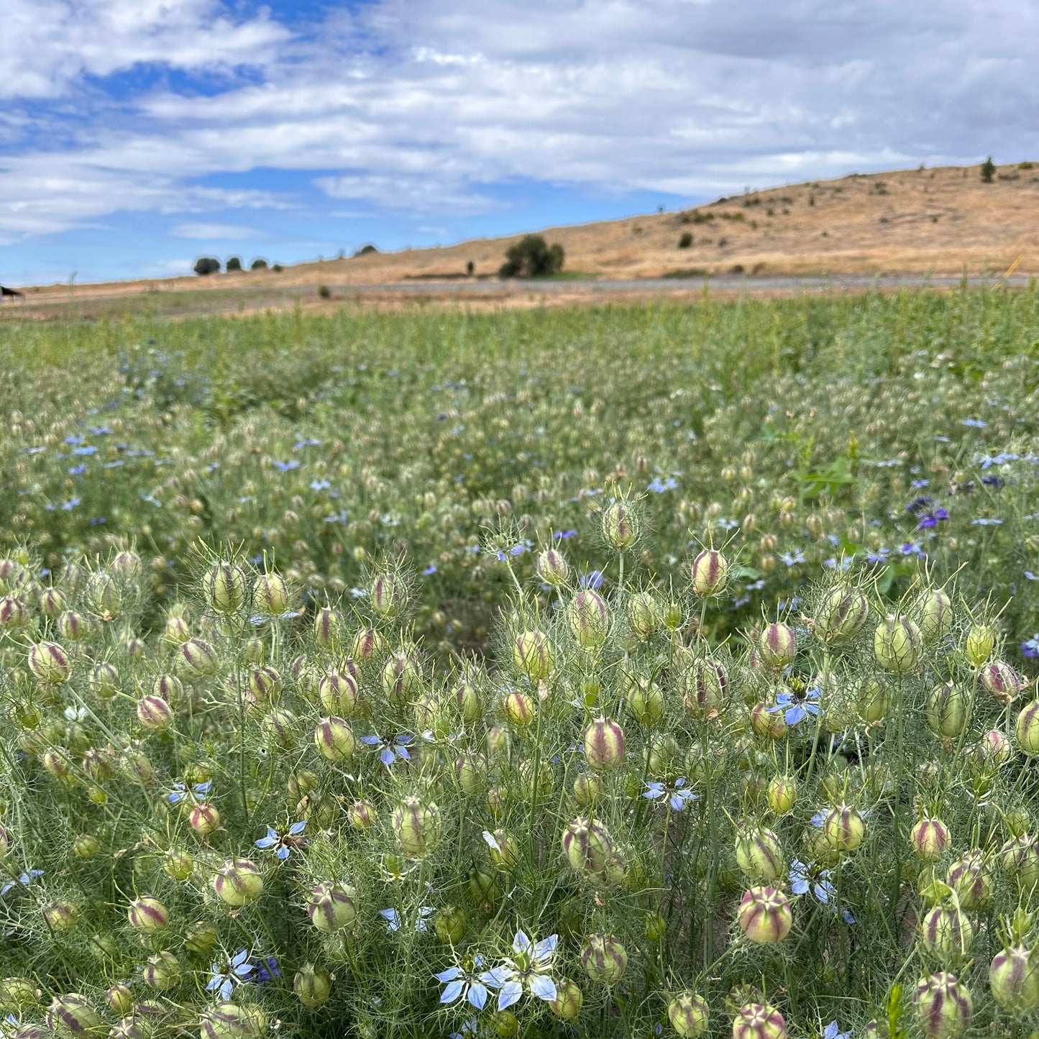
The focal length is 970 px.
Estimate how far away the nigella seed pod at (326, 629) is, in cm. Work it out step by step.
Opposite edges: (328, 607), (328, 650)
True size ≈ 2.5 cm
Size in pixels = 650 - 607 = 43 px
Depth = focal length · true size / size in pixels = 970 · 2.5 / 43 = 56.4 cm
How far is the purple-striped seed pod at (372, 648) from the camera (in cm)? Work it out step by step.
Opposite edges: (370, 628), (370, 663)
True size ≈ 2.0 cm
Size in pixels = 663 - 628 = 35 px
Depth = focal length · true size / size in pixels = 970 · 2.0 / 35 = 55.4 cm
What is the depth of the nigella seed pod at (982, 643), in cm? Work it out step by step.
Opposite edges: (980, 624), (980, 666)
True size ≈ 2.2 cm
Size in pixels = 666 - 624 = 42 px
Depth = focal length · true size / size in pixels = 970 · 2.2 / 42 = 50.8 cm
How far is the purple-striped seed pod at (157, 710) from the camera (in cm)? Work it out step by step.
Opposite edges: (136, 712), (172, 712)
True size ≈ 2.1 cm
Size in pixels = 172 - 136 = 36 px
Depth = focal length · true size / size in pixels = 970 · 2.1 / 36 = 56.6 cm
